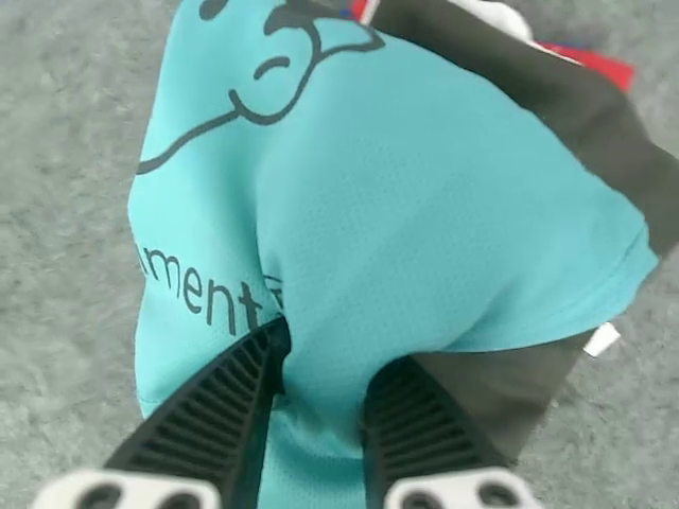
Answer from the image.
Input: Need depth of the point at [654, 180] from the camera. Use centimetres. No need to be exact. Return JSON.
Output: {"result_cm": 18}
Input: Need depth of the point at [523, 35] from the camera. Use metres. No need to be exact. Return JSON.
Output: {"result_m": 0.20}
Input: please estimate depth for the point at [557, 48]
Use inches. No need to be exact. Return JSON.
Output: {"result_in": 10}
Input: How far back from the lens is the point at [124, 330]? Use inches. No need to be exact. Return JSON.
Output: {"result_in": 11}
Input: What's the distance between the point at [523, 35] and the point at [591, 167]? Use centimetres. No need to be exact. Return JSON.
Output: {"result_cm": 6}
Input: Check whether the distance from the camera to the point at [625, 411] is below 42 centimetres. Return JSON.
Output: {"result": true}
